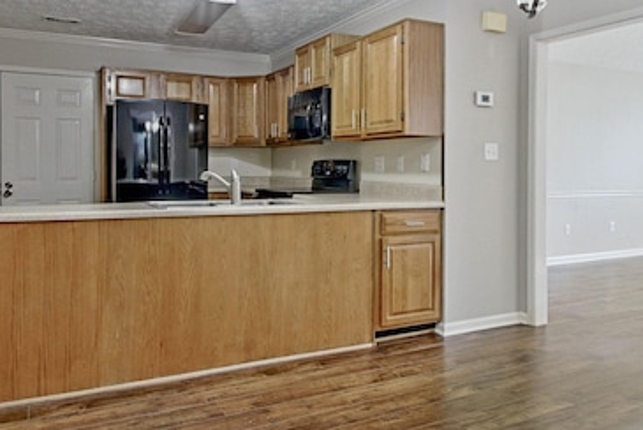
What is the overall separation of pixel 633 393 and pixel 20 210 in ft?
10.4

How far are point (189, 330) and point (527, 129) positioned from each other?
268cm

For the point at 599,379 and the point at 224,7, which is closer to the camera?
the point at 599,379

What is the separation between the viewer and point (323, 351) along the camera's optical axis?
3571 mm

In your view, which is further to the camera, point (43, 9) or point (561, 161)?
point (561, 161)

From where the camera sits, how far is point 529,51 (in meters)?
4.00

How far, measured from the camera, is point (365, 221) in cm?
366

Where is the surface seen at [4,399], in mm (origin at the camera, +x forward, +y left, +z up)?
(2832, 1484, -852)

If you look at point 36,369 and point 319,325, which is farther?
point 319,325

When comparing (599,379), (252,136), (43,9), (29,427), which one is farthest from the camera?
(252,136)

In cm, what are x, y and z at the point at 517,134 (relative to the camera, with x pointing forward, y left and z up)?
(414, -143, 59)

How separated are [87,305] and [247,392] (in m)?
0.91

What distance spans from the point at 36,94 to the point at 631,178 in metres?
6.98

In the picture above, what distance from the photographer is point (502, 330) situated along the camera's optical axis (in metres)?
4.06

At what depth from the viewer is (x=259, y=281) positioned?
11.0 ft

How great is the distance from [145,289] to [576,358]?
8.20 ft

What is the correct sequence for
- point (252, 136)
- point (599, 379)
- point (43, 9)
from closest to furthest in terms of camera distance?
point (599, 379)
point (43, 9)
point (252, 136)

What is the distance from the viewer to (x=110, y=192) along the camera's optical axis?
18.6 feet

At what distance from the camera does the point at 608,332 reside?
3988 millimetres

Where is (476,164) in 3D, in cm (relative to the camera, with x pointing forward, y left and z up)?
(399, -109, 36)

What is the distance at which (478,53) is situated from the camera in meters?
3.92

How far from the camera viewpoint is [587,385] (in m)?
3.05

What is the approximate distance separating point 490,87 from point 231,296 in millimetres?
2297
